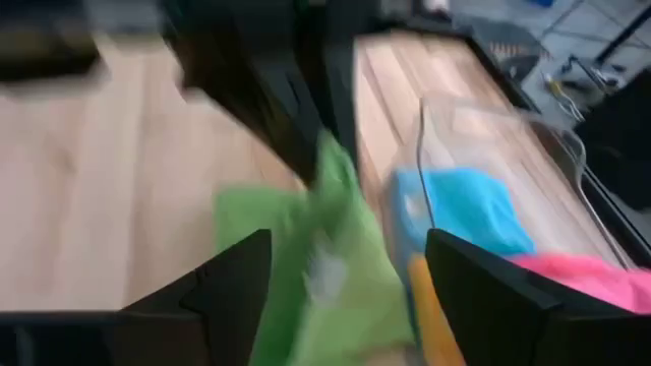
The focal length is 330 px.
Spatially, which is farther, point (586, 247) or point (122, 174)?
point (586, 247)

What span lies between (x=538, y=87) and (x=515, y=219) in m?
2.763

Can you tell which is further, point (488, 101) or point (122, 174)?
point (488, 101)

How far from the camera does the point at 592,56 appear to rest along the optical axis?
2983 mm

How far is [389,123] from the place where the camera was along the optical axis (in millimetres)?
417

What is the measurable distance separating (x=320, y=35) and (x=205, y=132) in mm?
235

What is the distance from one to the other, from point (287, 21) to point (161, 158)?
23.2 cm

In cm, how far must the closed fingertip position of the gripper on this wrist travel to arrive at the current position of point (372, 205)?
22.8

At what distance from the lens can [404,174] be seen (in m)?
0.335

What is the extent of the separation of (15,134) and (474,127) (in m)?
0.511

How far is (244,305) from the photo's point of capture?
81 mm

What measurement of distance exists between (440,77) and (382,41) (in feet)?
0.367

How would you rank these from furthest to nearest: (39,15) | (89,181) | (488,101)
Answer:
1. (488,101)
2. (89,181)
3. (39,15)

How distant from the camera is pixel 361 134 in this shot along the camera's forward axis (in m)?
0.391

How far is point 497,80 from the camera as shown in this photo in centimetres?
55.4

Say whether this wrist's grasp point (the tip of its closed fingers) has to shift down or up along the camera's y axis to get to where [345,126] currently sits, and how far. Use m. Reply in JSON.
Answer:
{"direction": "up", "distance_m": 0.041}

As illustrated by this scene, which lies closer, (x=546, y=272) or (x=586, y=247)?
(x=546, y=272)

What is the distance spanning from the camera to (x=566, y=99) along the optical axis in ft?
8.209

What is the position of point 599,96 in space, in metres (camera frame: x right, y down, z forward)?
(2.185, -0.704, 2.570)

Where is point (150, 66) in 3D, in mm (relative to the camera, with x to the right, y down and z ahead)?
(-192, -132, 362)

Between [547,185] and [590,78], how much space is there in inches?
117.49

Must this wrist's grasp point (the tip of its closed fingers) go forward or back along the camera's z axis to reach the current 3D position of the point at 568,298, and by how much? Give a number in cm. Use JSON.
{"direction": "back", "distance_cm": 4.7}

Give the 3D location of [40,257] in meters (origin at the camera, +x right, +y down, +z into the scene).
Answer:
(-0.197, 0.050, 0.226)

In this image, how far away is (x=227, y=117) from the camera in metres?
0.348

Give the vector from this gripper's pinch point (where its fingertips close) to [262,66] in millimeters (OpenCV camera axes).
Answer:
(-31, -59, 2)

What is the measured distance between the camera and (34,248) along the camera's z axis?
9.00 inches

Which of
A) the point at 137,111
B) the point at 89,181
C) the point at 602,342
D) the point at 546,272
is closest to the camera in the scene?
the point at 602,342
